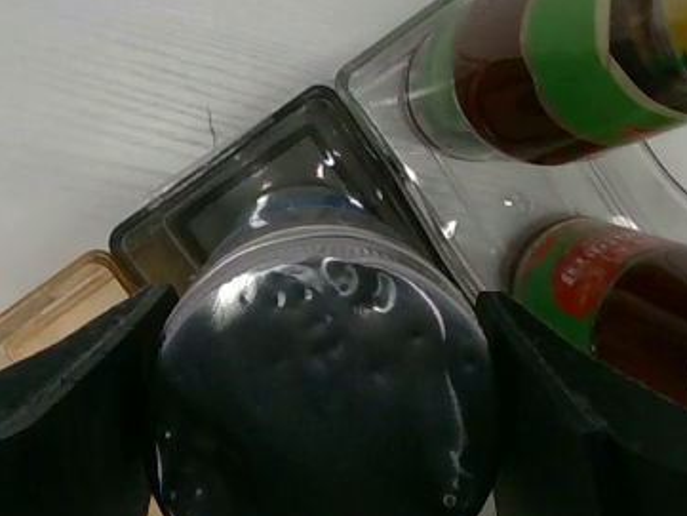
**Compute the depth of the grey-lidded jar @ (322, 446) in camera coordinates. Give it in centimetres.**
10.6 cm

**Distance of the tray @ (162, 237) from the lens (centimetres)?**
21.6 cm

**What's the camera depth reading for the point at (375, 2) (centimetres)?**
27.6 cm

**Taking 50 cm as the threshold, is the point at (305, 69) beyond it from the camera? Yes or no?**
no

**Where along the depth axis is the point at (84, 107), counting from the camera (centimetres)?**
27.3 cm

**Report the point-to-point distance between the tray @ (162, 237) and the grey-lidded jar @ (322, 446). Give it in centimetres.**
12.4 cm

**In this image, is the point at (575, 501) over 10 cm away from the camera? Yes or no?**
no

